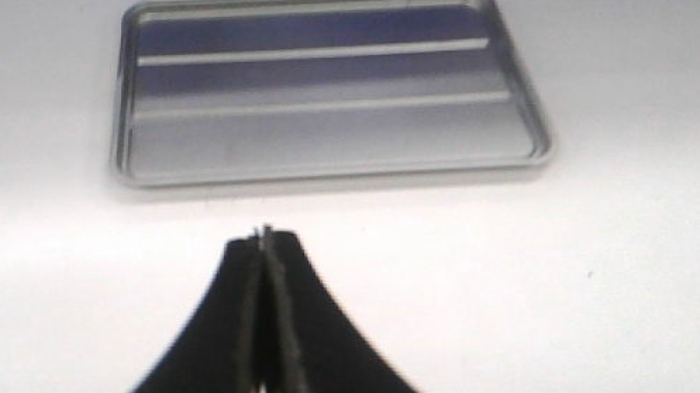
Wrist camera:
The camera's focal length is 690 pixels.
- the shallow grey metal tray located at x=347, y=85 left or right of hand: right
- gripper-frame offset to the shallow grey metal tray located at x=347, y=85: 52 mm to the right; 65 mm down; 287 mm forward
